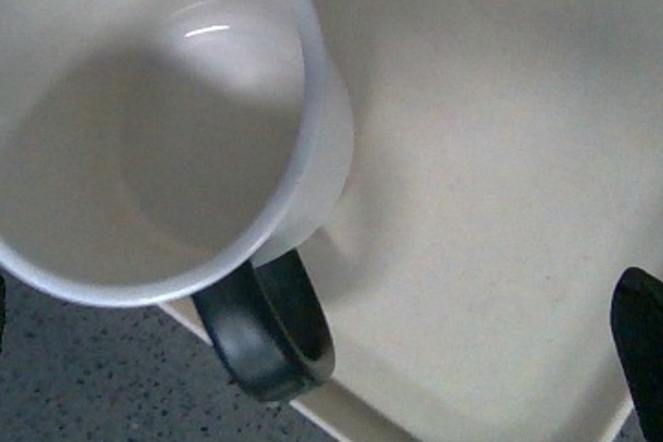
(1) Is the mug less than 0.26 m from the gripper's fingertips? Reply YES or NO.
Solution: YES
